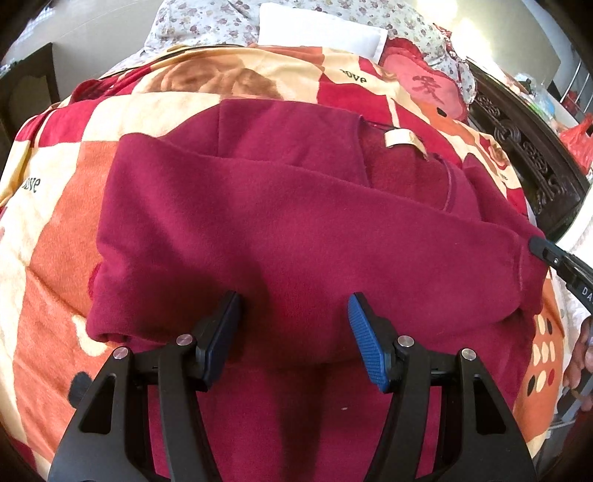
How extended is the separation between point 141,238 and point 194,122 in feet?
0.308

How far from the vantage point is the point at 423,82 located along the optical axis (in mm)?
531

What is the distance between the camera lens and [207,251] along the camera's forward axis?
11.4cm

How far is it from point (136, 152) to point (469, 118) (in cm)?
108.9

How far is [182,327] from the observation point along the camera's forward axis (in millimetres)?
101

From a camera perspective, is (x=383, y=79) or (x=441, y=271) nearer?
(x=441, y=271)

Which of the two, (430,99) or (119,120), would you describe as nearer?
(119,120)

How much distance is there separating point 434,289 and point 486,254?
0.283 ft

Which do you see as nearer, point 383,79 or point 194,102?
point 194,102

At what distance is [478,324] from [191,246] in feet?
0.737

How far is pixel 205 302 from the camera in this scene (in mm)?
109

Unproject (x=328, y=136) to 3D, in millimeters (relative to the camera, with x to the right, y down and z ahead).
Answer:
(27, -80, 157)

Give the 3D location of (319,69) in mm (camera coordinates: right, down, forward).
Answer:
(43, -283, 293)

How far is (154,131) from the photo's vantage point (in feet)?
0.480

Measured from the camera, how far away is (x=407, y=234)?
14.5 cm

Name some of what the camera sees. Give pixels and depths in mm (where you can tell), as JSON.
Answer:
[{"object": "maroon fleece garment", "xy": [296, 230], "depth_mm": 132}, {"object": "bed", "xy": [44, 259]}, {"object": "pale neck label", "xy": [401, 139], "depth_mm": 167}]

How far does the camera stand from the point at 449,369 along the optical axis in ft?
0.202

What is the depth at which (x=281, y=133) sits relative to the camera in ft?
0.492
